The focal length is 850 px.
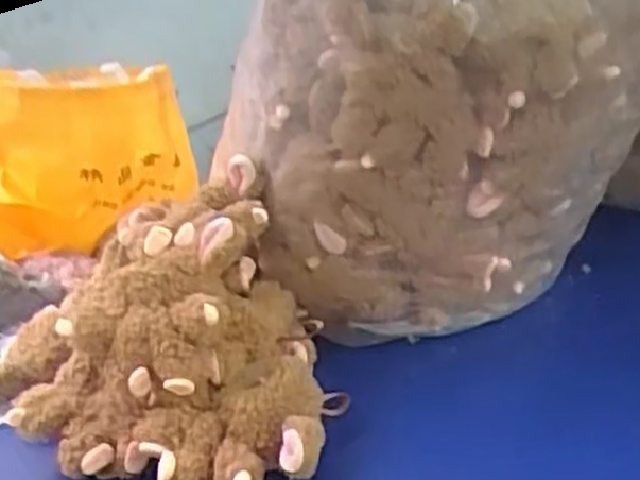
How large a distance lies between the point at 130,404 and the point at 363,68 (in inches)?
10.65

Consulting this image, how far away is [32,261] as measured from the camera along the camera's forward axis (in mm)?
876

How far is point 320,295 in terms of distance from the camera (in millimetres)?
663

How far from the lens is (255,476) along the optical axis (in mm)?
513

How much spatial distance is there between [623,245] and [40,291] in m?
0.568

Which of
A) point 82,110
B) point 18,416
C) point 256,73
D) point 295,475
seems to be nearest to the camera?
point 295,475

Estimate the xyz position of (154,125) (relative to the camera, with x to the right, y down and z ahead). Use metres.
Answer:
(-0.170, -0.118, 0.881)

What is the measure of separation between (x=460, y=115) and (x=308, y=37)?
0.119 m

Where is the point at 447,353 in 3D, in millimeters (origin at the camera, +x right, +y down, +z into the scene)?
(102, 91, 674)

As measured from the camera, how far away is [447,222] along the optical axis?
0.615 meters

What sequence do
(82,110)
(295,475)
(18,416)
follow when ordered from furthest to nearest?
1. (82,110)
2. (18,416)
3. (295,475)

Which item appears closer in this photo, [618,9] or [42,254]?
[618,9]

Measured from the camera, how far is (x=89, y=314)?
0.563 metres

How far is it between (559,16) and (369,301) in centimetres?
24.8

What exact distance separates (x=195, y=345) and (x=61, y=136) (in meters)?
0.389

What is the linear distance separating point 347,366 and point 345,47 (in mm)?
241

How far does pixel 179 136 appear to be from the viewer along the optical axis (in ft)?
3.102

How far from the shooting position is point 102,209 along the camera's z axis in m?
0.874

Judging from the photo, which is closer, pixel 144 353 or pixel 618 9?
pixel 144 353

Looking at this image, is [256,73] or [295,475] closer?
[295,475]

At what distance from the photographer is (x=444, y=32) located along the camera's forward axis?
1.821 feet

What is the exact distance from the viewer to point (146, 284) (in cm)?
56.1

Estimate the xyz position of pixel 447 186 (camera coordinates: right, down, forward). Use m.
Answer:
(0.091, -0.038, 0.600)
